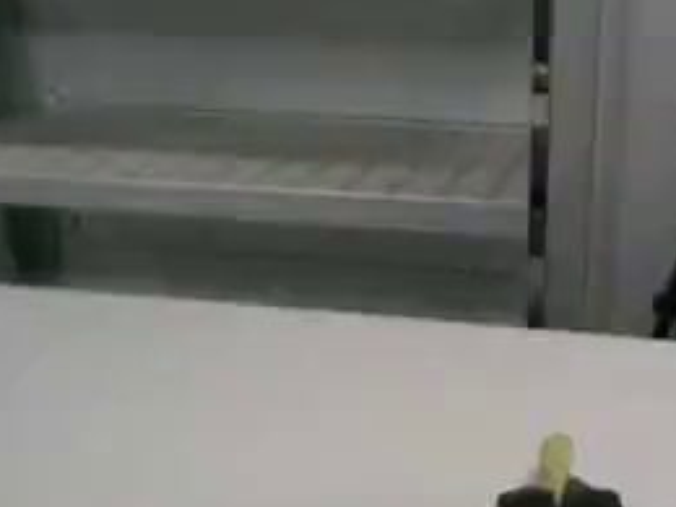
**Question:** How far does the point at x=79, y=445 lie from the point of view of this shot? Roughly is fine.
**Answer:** About 42 cm from the camera.

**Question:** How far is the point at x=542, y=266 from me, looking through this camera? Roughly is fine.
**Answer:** Somewhere near 83 cm.

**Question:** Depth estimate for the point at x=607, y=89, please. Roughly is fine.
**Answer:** The point at x=607, y=89 sits about 131 cm away.

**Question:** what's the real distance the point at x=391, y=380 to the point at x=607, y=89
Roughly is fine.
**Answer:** Best guess: 100 cm.

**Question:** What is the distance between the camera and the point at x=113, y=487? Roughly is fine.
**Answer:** The camera is 38 cm from the point at x=113, y=487.

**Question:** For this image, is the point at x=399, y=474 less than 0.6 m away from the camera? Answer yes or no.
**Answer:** Yes

